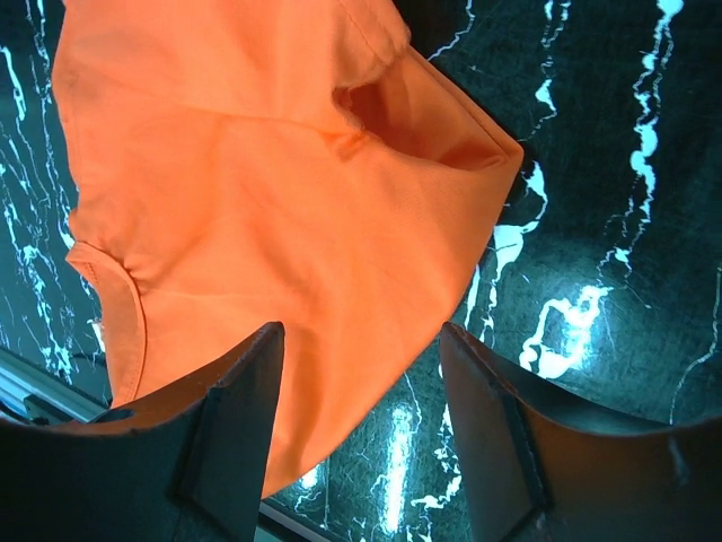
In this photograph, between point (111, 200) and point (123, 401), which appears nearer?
point (111, 200)

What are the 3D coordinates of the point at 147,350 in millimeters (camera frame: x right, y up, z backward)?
(-138, -47, -278)

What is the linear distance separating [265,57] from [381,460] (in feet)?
0.78

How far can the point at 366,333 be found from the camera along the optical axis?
8.48 inches

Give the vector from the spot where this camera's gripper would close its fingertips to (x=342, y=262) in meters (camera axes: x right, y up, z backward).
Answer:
(-0.009, 0.026, -0.059)

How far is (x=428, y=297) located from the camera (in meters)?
0.19

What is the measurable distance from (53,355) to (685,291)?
560 millimetres

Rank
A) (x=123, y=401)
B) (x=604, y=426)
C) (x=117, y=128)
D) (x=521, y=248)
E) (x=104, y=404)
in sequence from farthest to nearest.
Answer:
(x=104, y=404)
(x=123, y=401)
(x=117, y=128)
(x=521, y=248)
(x=604, y=426)

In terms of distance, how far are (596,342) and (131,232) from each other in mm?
259

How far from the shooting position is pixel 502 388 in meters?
0.09

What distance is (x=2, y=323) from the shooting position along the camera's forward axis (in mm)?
513

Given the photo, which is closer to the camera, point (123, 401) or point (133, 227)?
point (133, 227)

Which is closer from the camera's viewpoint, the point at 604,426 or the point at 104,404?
the point at 604,426

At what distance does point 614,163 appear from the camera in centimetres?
16.9

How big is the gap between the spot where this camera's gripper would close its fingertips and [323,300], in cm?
7.3

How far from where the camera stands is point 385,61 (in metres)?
0.17

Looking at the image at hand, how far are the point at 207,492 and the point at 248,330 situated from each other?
6.55 inches

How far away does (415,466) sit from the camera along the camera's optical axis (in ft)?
0.89

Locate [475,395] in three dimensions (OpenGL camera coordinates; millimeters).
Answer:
(26, -28, -105)

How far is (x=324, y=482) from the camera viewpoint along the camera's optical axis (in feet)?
1.05

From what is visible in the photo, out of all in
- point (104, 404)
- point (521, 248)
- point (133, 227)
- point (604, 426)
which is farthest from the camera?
point (104, 404)

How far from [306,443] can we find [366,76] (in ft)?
0.66

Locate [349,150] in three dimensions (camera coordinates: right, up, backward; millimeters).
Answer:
(-7, 52, -182)

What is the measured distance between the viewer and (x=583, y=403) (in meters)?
0.08

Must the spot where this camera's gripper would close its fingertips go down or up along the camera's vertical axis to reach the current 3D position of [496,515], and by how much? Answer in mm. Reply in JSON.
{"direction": "down", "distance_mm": 29}

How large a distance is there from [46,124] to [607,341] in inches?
16.15

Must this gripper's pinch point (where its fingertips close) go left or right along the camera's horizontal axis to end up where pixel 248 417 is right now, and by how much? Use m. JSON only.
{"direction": "left", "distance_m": 0.026}
